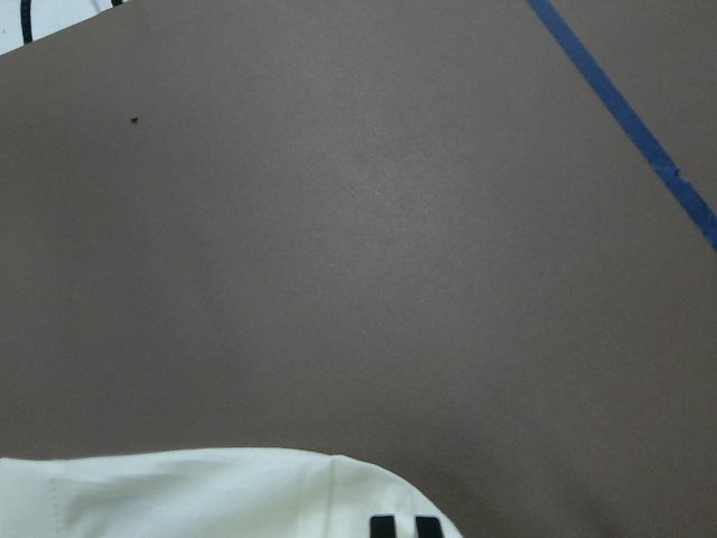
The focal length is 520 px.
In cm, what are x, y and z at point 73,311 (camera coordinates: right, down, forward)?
(-12.9, 2.0, 23.3)

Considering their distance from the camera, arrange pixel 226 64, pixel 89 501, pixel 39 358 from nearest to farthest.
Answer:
pixel 89 501
pixel 39 358
pixel 226 64

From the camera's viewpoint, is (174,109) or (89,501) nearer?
(89,501)

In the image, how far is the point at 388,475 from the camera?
194mm

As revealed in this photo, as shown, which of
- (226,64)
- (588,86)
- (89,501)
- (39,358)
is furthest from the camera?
(226,64)

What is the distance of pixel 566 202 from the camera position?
9.17 inches

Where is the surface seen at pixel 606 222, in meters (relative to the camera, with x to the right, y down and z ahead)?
(0.109, -0.020, 0.228)

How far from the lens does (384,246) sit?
0.763 feet

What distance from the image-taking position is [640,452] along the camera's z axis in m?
0.20

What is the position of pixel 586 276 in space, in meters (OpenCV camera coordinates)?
(0.097, 0.004, 0.221)

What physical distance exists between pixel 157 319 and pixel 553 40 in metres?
0.24

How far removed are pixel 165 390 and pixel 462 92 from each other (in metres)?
0.20

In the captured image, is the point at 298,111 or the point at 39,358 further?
the point at 298,111

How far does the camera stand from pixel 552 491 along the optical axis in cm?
19.5

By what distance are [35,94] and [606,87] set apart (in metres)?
0.29

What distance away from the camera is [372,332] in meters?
0.22

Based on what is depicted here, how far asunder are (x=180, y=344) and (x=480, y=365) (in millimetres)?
127

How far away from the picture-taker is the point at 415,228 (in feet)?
0.77

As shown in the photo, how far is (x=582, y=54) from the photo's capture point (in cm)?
25.8

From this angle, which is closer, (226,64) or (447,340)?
(447,340)

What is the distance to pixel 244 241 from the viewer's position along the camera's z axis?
23.9cm

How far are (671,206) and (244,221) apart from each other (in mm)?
192

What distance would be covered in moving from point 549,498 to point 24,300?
0.24 metres
